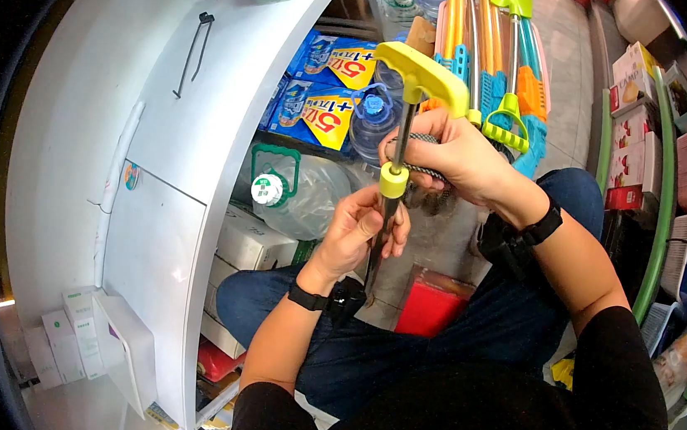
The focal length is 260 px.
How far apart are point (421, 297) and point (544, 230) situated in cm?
38.5

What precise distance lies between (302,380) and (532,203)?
0.482 m

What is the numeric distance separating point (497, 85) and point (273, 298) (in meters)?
0.536

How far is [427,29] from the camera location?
485mm

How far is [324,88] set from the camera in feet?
2.598

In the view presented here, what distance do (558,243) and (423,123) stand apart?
196 millimetres

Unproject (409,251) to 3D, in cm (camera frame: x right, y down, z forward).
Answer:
(22.8, 12.6, 86.1)

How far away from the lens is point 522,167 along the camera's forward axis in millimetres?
306

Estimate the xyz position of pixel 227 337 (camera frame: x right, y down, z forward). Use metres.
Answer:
(-0.345, 0.346, 0.627)

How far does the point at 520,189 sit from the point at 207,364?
0.885 meters

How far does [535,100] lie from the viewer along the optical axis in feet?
1.034

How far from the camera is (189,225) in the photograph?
16.46 inches

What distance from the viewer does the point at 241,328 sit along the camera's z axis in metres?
0.411

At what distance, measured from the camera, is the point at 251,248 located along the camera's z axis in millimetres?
602

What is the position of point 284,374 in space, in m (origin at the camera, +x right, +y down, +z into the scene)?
(-0.093, 0.237, 0.325)

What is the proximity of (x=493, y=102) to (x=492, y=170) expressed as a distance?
8.63 inches

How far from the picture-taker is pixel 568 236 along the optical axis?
199mm

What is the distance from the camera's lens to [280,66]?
0.413 meters
